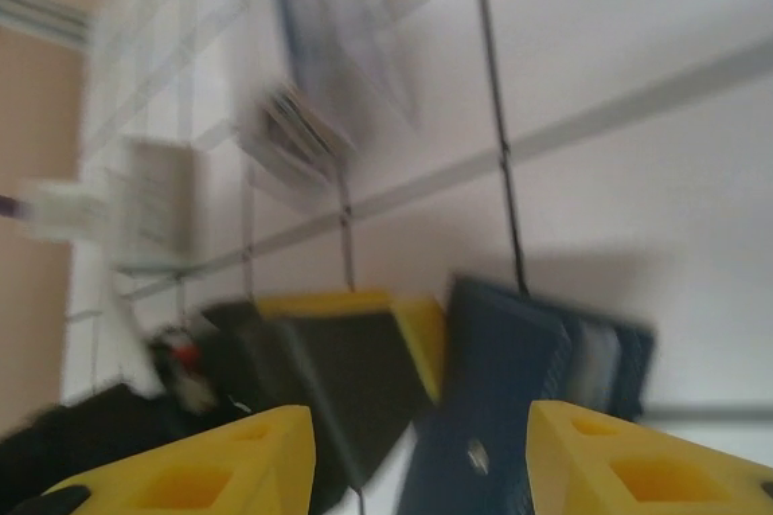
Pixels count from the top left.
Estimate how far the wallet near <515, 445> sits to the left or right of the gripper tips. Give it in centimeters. 3.1 centimeters right.
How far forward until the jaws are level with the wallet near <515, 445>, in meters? Roughly 0.049 meters.
